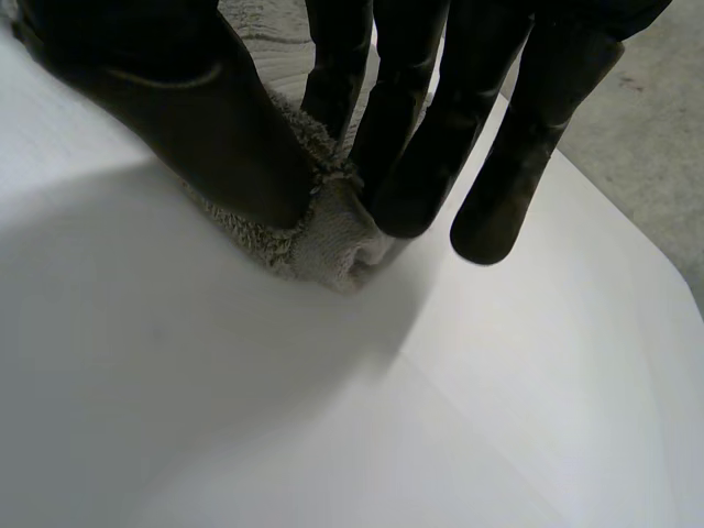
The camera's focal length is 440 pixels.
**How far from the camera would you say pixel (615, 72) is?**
52.8 cm.

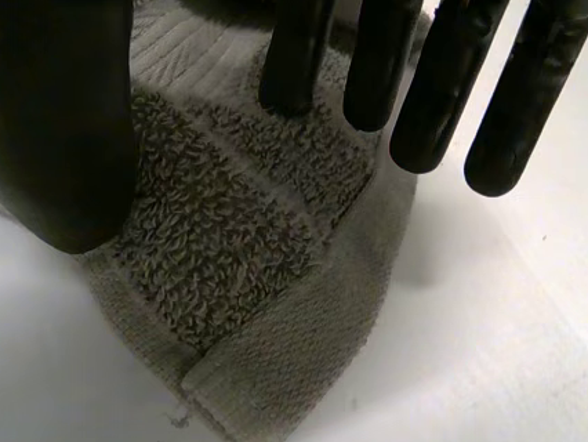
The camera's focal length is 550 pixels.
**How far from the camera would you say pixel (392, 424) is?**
12.6 cm.

